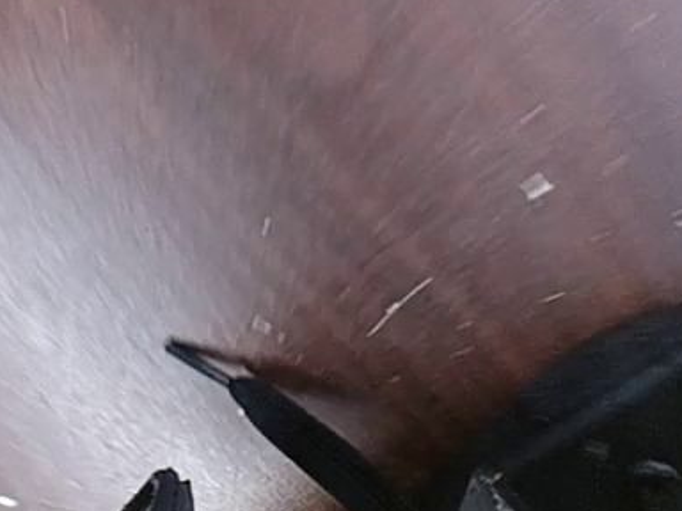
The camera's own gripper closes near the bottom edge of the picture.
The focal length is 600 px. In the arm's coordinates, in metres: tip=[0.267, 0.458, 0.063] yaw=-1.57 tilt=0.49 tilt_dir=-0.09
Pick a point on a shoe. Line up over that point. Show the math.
Shoe: at (649, 472)
Going straight down, the gripper lands at: (316, 423)
Offset right in the image: about 0.065 m
Offset up in the image: about -0.005 m
Image right, in the arm's axes = (cos(yaw), sin(yaw)) = (cos(-1.57), sin(-1.57)) = (0.001, -1.000)
Image up, in the arm's axes = (-sin(yaw), cos(yaw)) = (1.000, 0.001)
Move = offset right * image right + offset up * image up = 0.065 * (0.001, -1.000) + (-0.005) * (1.000, 0.001) = (-0.005, -0.065) m
New position = tip + move = (0.267, 0.458) + (-0.005, -0.065) = (0.262, 0.393) m
Distance to move = sqrt((-0.005)^2 + (-0.065)^2) = 0.065 m
Lined up to begin with (within 0.02 m)? 0.065 >= 0.02, so no
